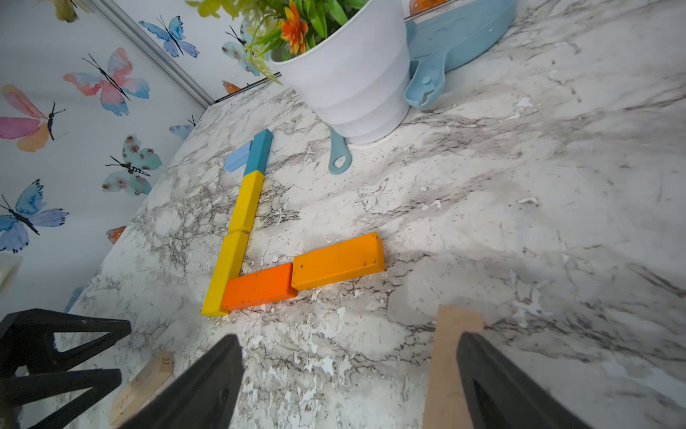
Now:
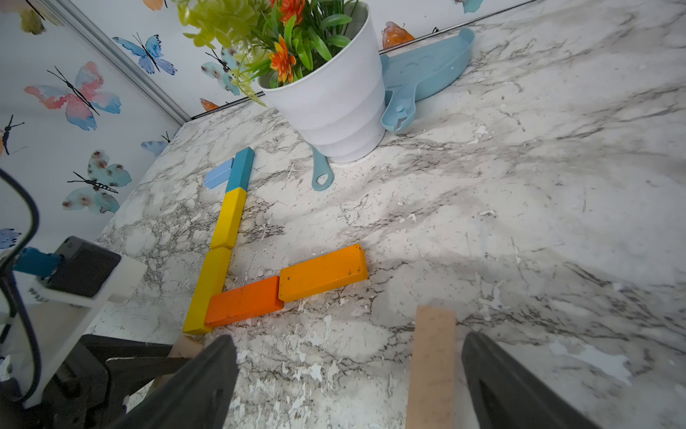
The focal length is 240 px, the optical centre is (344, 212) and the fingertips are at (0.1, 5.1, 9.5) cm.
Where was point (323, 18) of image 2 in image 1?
out of view
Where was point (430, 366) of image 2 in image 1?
[451, 374]
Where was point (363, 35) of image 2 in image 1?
out of view
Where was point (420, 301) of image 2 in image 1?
[443, 299]
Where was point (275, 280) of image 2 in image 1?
[288, 267]
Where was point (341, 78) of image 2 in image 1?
[356, 46]
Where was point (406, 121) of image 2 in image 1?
[432, 94]
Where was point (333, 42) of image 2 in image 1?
[351, 4]
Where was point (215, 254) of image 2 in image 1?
[232, 238]
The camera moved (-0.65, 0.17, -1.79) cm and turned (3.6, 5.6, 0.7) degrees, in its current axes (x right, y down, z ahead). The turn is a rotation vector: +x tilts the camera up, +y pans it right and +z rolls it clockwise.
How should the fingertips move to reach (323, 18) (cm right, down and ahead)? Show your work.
Match in image 1: out of view, so can't triangulate
Estimated depth ≈ 21.3 cm
Right of the camera ≈ -1.8 cm
Down from the camera ≈ -16.1 cm
From the fingertips = (right, down, depth) - fingertips = (-1.8, -16.1, 21.3) - (0.1, 5.1, 9.5) = (-1.9, -21.2, 11.8) cm
Between the fingers? no
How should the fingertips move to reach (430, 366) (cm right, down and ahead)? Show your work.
Match in image 1: (451, 374)
Lens distortion: small
Corrected for the turn = (451, 374) rotated by (-3.6, -5.6, -0.7) degrees = (430, 389)
Shift in y = 389 - 366 = 23 px
Pixels from centre = 389 - 212 = 177 px
Depth = (focal length × move down - pixels from centre × move ahead) / shift = (240 × 0.17 - 177 × (-1.79)) / 23 = (40.8 - (-316.83)) / 23 = 357.63 / 23 = 15.5 cm
Right of the camera ≈ 5.6 cm
Down from the camera ≈ 9.2 cm
From the fingertips = (right, down, depth) - fingertips = (5.6, 9.2, 15.5) - (0.1, 5.1, 9.5) = (5.5, 4.1, 6.0) cm
Between the fingers? no
